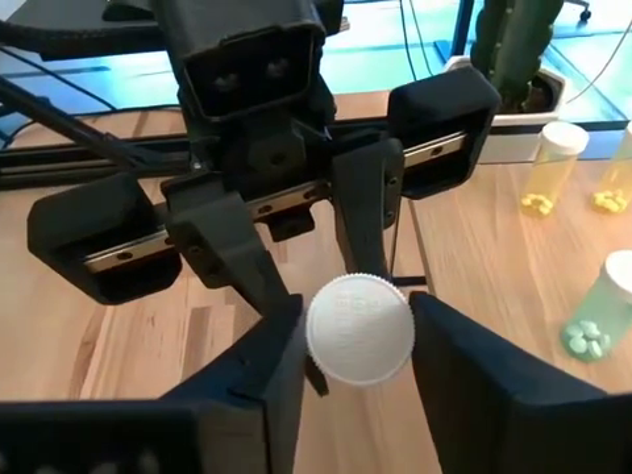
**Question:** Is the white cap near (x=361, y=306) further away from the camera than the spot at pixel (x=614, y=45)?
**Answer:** nope

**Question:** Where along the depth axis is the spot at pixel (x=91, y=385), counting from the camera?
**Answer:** 0.379m

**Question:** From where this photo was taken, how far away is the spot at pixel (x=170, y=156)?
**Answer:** 0.580m

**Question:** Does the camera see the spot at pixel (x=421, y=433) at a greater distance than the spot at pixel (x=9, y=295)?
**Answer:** nope

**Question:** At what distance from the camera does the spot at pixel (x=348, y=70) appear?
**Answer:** 2.543m

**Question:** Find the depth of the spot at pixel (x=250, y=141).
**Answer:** 0.165m

